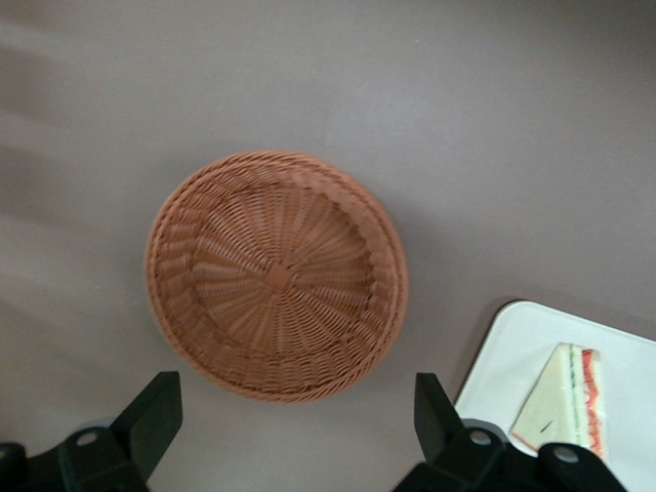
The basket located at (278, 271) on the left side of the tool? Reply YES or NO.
YES
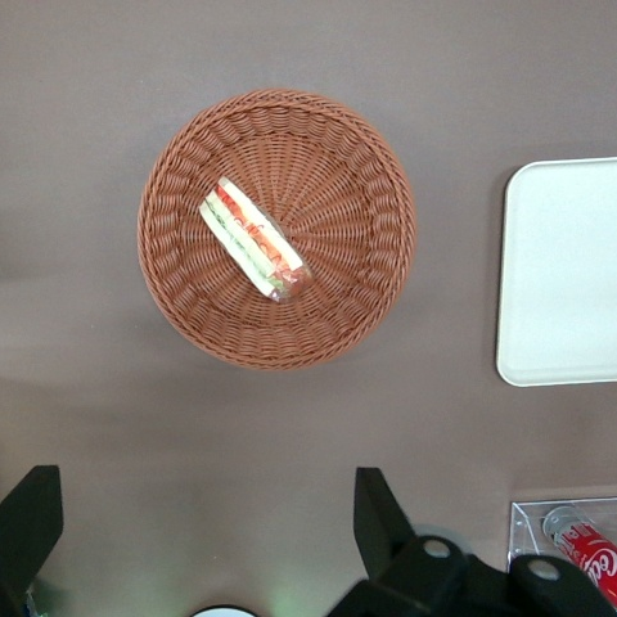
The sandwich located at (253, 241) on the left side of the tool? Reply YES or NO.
NO
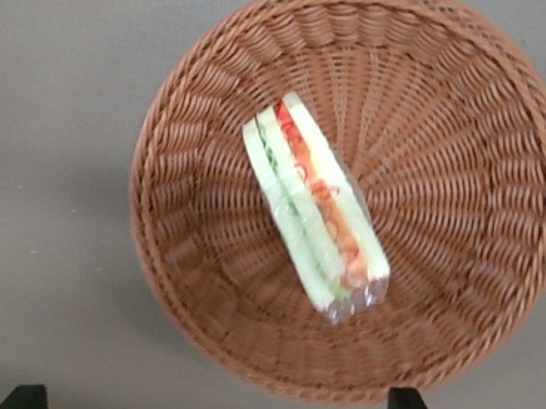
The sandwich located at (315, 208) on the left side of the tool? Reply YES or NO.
NO
